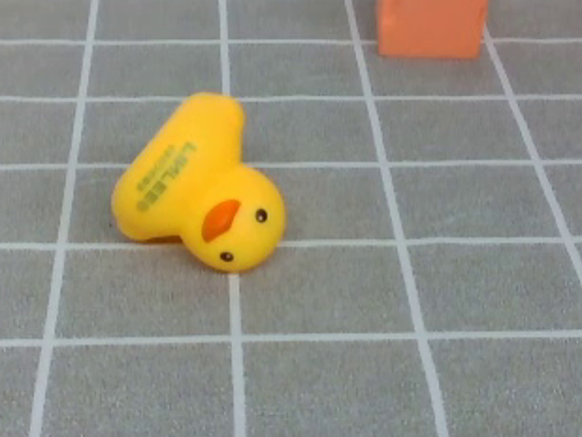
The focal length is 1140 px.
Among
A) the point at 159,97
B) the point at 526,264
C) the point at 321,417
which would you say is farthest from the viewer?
the point at 159,97

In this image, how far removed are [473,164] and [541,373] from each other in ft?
0.31

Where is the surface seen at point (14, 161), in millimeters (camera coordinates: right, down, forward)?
(-87, -18, 361)

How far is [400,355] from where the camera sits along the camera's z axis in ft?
0.97

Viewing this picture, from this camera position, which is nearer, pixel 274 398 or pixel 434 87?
pixel 274 398

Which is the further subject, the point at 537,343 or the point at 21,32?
the point at 21,32

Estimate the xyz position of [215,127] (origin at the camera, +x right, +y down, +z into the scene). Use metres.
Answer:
(-0.021, -0.025, 0.316)

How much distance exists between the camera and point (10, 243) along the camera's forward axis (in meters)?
0.33

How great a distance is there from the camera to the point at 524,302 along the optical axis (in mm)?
314

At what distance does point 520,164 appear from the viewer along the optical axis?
0.37 m

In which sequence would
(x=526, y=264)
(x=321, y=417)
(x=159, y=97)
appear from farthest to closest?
(x=159, y=97)
(x=526, y=264)
(x=321, y=417)

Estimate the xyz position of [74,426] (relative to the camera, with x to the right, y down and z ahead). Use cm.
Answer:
(-5.3, 5.1, 27.3)

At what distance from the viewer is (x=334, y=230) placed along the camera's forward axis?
338 mm

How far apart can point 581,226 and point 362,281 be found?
71 mm

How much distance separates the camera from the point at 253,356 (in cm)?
29.4

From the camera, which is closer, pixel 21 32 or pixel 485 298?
pixel 485 298

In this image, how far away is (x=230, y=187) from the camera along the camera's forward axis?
31.2 cm

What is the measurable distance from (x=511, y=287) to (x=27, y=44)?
0.20 m

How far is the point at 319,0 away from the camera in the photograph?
453 mm

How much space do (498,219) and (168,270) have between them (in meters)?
0.10

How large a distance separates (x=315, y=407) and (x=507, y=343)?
0.06 m

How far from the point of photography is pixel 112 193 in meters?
0.35
